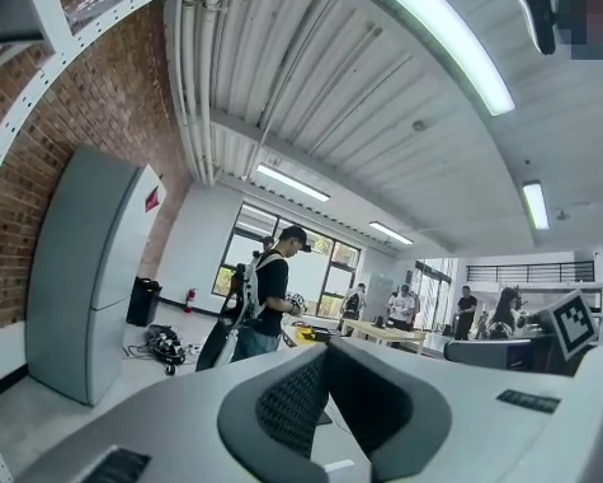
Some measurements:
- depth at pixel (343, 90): 5.0 feet
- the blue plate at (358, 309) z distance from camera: No blue plate in this image
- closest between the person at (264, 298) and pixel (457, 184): The person at (264, 298)
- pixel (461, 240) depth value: 11.4 feet
